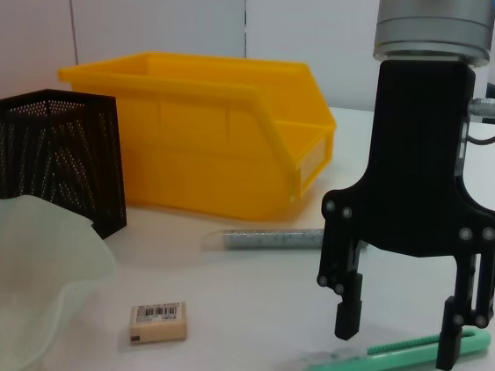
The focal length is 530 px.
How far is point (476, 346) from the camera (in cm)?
30.4
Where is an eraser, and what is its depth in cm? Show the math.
Location: (158, 321)
Edge pixels: (129, 325), (186, 320)
Span in pixels = √((186 − 129)² + (325 − 320)²) = 57 px
Actual span ≈ 3.2 cm
Distance = focal length × actual span ÷ span in pixels = 530 × 3.2 ÷ 57 = 29.8 cm
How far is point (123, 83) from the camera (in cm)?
44.5
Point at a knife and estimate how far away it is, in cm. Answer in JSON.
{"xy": [414, 353], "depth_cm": 29.4}
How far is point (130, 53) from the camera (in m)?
0.656
